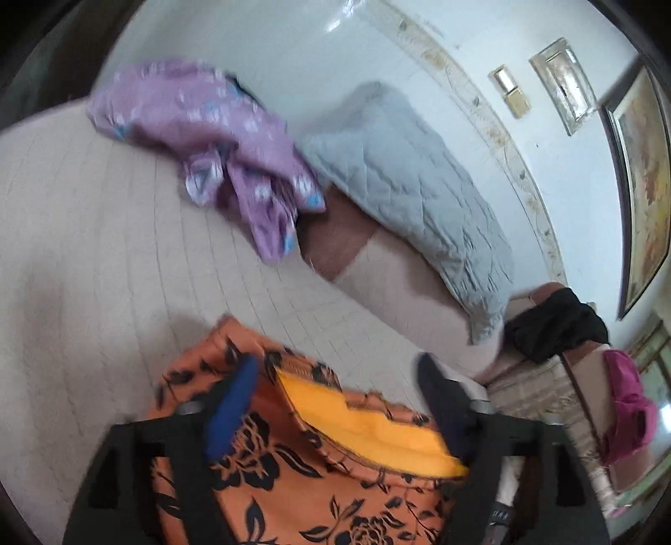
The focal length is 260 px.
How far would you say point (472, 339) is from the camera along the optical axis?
57.5cm

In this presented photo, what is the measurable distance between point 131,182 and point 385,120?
0.375 m

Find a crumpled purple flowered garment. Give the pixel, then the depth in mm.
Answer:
(218, 142), 245 mm

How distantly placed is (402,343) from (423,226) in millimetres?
249

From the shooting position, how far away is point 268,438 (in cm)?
15.8

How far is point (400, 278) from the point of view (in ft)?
1.534

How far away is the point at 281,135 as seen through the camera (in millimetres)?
306

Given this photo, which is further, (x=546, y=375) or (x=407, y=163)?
(x=546, y=375)

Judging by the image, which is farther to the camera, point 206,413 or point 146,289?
point 146,289

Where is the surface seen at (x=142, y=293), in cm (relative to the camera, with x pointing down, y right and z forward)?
(0.5, -16.1, 17.2)

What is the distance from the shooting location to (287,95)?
0.512m

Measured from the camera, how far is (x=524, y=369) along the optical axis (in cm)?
69.9

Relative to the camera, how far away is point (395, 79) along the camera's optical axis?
480 mm

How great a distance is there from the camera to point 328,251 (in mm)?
436

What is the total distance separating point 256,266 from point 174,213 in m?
0.123

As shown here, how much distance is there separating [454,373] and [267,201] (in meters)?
0.634

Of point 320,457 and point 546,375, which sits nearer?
point 320,457

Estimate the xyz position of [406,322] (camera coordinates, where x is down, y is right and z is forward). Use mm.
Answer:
(72, 149, 522)

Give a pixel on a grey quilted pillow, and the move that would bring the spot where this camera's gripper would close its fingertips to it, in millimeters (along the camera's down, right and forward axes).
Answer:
[411,196], offset (-169, 113, 221)
